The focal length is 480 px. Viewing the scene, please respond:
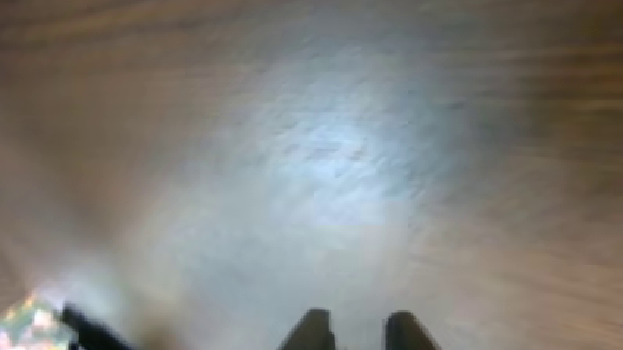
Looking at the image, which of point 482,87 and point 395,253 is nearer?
point 482,87

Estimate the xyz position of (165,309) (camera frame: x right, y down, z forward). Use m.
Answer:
(-0.096, 0.089, 0.328)

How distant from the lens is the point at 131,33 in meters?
0.16

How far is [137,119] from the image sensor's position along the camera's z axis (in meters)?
0.19

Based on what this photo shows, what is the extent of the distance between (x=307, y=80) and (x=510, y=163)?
5.1 centimetres

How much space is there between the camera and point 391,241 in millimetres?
128

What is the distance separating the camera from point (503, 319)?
4.56 inches

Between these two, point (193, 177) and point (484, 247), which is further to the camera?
point (193, 177)

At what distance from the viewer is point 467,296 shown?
0.12 metres

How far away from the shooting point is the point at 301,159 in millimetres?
134

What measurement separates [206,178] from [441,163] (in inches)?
4.03

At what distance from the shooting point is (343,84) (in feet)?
0.35

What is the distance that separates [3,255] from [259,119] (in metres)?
0.83

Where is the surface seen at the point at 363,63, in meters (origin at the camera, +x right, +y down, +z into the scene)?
(0.011, -0.024, 0.100)

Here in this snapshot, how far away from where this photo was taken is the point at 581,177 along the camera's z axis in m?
0.08

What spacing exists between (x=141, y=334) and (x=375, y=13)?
0.42 m

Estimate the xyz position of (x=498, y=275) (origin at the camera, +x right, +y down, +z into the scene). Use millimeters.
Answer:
(44, 23, 108)

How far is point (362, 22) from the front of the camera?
3.71 inches

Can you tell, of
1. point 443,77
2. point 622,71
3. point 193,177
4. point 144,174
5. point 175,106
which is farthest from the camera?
point 144,174

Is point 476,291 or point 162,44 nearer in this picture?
point 476,291

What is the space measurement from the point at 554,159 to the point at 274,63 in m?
0.07

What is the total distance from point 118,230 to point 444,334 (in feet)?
0.72

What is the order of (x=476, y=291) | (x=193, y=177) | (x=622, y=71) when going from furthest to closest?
(x=193, y=177) > (x=476, y=291) > (x=622, y=71)
